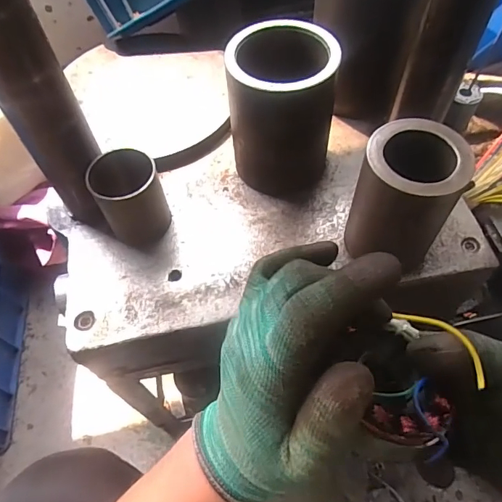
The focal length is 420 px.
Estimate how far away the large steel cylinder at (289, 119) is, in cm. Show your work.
Endpoints: (288, 18), (262, 193)
Actual span: about 19.6 cm
Apparent span = sqrt((288 - 262)^2 + (193 - 18)^2) = 177 px
Depth = focal length * actual span / apparent span = 420 * 19.6 / 177 = 46.5 cm
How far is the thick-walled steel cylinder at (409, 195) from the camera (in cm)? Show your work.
Endpoints: (449, 127), (404, 274)
Actual span: about 14.7 cm
Apparent span = sqrt((449 - 404)^2 + (274 - 127)^2) = 154 px
Depth = focal length * actual span / apparent span = 420 * 14.7 / 154 = 40.1 cm
